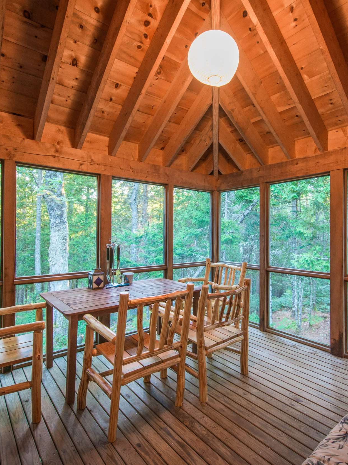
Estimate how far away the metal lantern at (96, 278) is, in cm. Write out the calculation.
Edges: (97, 268), (97, 288)
True span ≈ 23.5 cm
Apparent span = 288 - 268 = 20 px
Focal length ≈ 280 px
Distance = focal length × true span / apparent span = 280 × 23.5 / 20 = 329.0 cm
